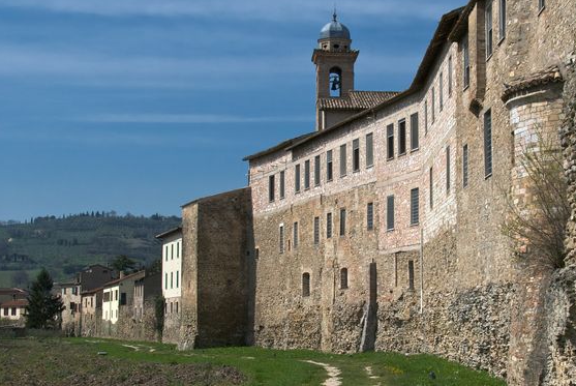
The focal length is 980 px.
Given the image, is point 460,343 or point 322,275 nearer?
point 460,343

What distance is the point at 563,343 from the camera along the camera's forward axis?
54.0 ft

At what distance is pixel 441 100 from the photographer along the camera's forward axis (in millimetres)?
34816

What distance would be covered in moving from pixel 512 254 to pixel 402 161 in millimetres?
20306

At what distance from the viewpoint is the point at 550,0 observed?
69.9 ft

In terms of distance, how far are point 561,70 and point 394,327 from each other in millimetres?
21841

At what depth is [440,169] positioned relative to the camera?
3500 cm

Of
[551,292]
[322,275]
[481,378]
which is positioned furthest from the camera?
[322,275]

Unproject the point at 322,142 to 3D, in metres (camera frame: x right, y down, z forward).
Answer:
(1.77, -2.61, 50.67)

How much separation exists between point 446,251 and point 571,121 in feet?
56.1

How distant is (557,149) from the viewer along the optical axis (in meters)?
18.1

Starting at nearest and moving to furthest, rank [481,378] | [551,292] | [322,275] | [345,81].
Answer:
[551,292], [481,378], [322,275], [345,81]

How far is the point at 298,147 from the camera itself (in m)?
53.9

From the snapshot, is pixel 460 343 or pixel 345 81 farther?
pixel 345 81

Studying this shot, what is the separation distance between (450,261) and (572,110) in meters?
16.5

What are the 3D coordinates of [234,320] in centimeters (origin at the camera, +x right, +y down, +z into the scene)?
(-321, 764, 5918)

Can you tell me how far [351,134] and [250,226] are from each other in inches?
570

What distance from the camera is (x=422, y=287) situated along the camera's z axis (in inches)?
1464

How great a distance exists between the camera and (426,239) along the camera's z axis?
37.1 metres

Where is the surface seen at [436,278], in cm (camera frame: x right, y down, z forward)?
(532, 307, 3475)

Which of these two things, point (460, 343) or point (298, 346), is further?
point (298, 346)

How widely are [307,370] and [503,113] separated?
1030 centimetres

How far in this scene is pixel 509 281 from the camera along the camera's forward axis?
23.5 m
